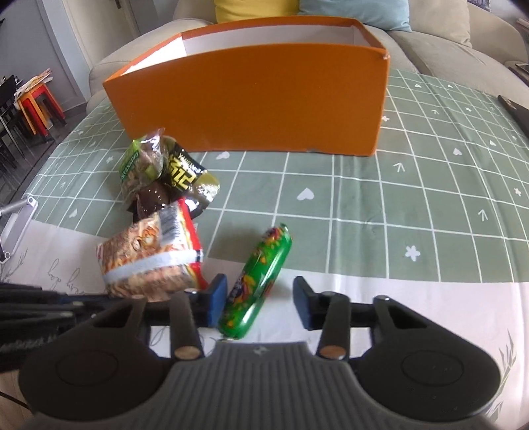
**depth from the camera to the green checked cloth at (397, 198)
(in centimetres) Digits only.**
20.1

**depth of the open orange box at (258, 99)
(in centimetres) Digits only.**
20.6

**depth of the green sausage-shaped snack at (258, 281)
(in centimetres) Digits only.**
13.9

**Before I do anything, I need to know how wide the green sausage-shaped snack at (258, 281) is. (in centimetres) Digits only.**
1.9

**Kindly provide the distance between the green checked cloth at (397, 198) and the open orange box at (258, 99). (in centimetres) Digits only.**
15.5

